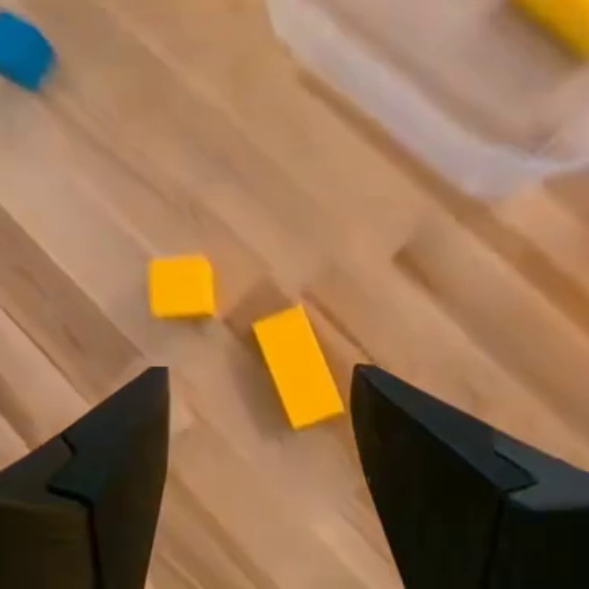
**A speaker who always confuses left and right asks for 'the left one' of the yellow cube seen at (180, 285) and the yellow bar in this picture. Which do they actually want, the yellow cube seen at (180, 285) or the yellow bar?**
the yellow bar

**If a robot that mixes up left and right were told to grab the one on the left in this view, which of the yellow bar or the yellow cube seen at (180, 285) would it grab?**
the yellow bar

